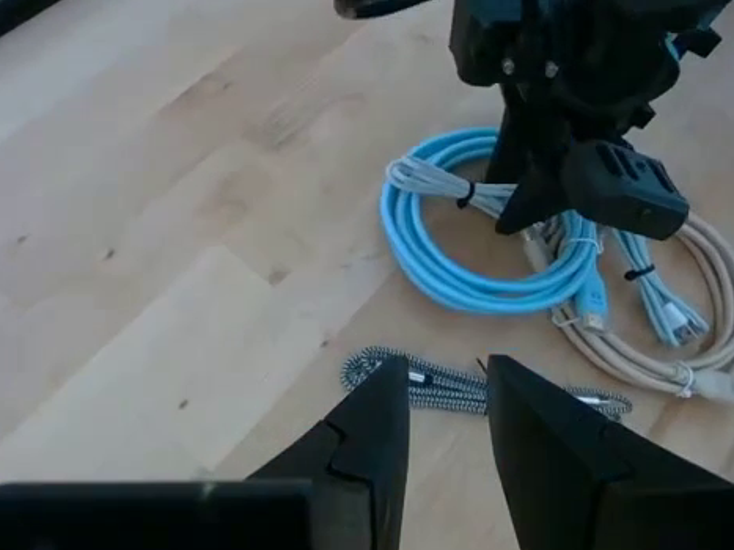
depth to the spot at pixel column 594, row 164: 8.5 in
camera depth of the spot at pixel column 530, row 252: 12.5 in
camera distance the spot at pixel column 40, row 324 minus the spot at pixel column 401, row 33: -3.6 in
